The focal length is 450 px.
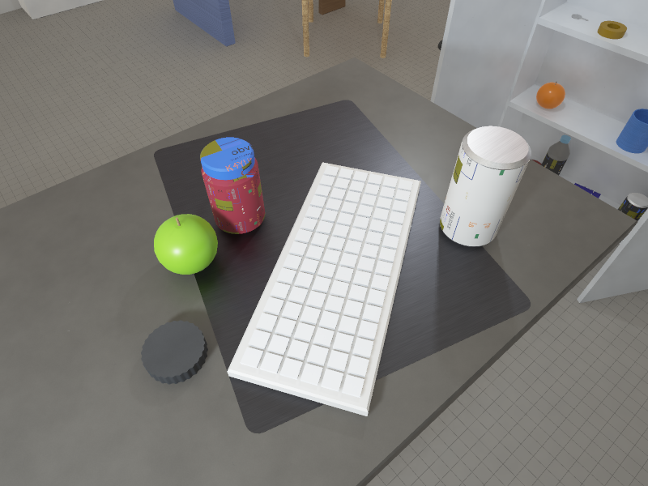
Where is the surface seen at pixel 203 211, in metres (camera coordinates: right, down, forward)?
(-0.147, -0.038, 0.549)

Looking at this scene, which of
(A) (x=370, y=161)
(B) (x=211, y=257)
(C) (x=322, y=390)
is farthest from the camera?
(A) (x=370, y=161)

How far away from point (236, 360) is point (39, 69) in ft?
7.793

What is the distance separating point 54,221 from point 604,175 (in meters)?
1.627

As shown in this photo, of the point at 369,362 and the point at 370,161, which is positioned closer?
the point at 369,362

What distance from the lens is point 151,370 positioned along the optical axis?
1.321ft

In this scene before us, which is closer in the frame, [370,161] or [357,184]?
[357,184]

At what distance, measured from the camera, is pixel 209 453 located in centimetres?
37.2

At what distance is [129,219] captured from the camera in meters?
0.542

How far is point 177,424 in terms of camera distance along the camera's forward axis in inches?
15.23

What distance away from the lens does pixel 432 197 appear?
564 mm

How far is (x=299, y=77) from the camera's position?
2108mm

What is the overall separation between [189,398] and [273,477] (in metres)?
0.102

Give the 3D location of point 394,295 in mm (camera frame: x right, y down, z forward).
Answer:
(72, 53, 456)

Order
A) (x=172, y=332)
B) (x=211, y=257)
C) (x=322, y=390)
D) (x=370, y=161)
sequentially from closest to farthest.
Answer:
(x=322, y=390) < (x=172, y=332) < (x=211, y=257) < (x=370, y=161)

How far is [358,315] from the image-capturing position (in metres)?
0.435

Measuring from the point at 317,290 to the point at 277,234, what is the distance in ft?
0.336

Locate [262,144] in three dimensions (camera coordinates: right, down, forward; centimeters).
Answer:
(-8.7, -13.9, 63.3)

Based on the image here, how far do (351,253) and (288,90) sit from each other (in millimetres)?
359

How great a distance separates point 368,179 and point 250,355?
0.267 meters

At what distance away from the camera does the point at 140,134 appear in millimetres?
1828

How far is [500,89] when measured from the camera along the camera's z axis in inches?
55.60

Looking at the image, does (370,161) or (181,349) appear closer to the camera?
(181,349)
